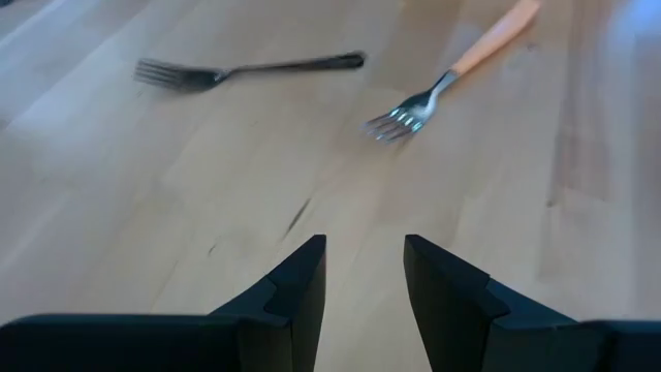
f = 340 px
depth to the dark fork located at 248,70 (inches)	10.5
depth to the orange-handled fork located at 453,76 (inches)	9.8
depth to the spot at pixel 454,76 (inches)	9.8
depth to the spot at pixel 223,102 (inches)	9.9
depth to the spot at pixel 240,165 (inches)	8.8
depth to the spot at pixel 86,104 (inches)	10.0
